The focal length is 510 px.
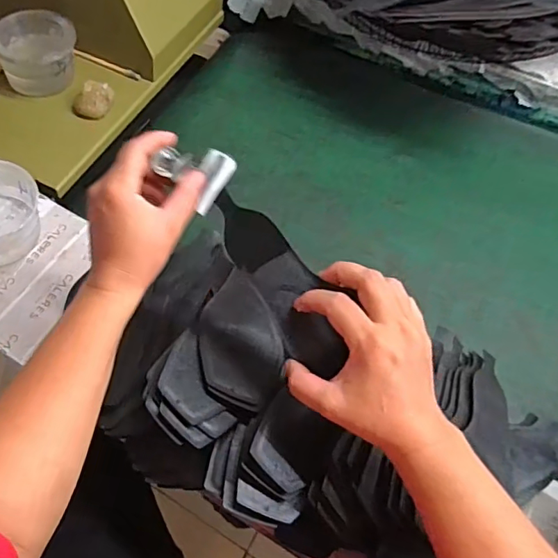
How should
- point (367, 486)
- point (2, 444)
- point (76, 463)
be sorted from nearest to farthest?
point (2, 444)
point (76, 463)
point (367, 486)

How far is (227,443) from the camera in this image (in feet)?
1.433

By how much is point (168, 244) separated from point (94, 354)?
10.1cm

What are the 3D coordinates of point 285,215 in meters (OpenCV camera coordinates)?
(0.000, -0.084, 0.729)

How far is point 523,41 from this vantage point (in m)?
0.680

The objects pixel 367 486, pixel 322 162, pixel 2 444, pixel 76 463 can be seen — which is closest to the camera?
pixel 2 444

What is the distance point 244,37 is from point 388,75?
0.269 meters

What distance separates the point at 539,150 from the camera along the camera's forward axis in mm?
879

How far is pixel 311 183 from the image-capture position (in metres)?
0.780

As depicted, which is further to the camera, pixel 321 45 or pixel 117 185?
pixel 321 45

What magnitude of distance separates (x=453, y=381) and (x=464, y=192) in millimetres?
359

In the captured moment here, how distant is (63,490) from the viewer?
0.354 m

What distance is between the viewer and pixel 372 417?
364 millimetres

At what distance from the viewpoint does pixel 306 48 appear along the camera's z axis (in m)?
0.952

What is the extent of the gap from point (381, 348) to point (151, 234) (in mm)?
181

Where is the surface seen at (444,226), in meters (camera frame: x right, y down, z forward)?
(0.214, -0.067, 0.773)

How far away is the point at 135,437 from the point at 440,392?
29.8 centimetres

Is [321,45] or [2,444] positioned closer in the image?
[2,444]

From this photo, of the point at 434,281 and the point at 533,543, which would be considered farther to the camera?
the point at 434,281

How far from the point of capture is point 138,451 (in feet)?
1.527

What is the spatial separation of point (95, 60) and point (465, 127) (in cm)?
57.3

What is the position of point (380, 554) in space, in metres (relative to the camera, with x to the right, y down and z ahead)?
(0.079, 0.228, 0.429)

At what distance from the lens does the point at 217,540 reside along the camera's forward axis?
1.154 meters
